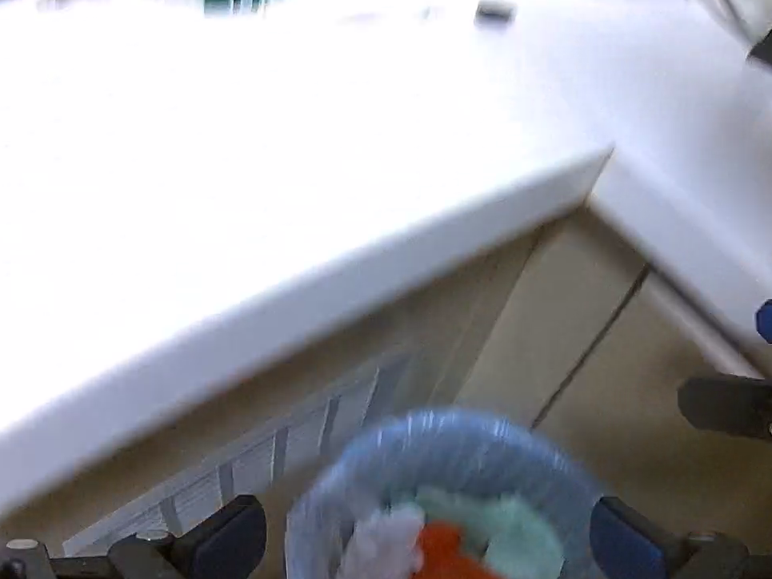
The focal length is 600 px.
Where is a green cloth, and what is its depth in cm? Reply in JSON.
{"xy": [514, 540], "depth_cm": 44.4}
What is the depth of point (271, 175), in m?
0.207
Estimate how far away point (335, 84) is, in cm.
25.8
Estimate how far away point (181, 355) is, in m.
0.165
